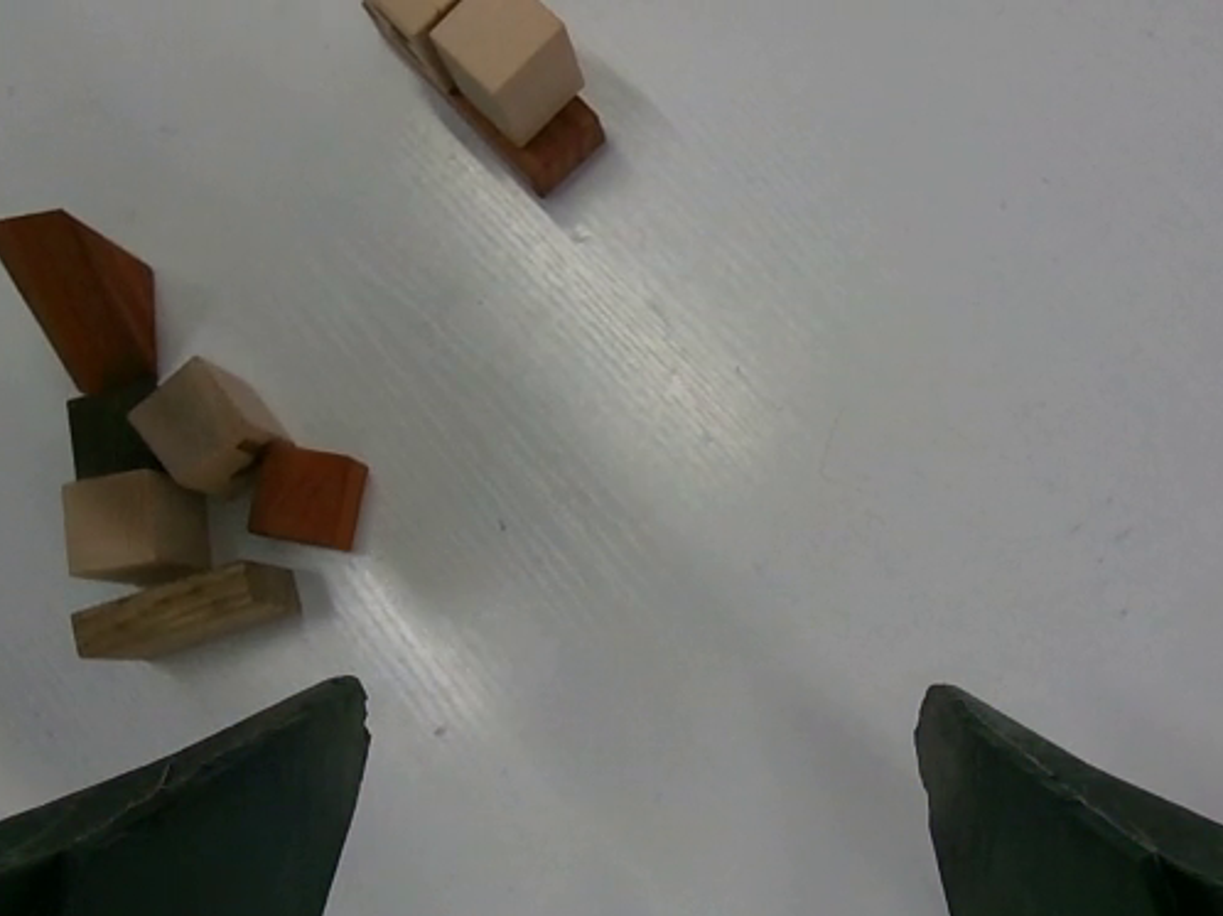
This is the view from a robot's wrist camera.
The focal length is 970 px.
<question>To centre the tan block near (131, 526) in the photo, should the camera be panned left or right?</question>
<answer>left</answer>
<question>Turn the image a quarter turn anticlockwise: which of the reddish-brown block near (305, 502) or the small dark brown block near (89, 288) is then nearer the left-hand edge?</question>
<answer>the small dark brown block</answer>
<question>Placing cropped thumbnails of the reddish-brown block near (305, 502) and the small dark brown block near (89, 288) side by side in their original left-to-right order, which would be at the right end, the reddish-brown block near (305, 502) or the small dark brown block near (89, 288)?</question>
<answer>the reddish-brown block</answer>
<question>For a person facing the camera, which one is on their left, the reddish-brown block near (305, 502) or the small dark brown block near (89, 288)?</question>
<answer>the reddish-brown block</answer>
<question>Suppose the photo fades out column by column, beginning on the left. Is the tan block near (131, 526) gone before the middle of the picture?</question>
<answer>yes</answer>
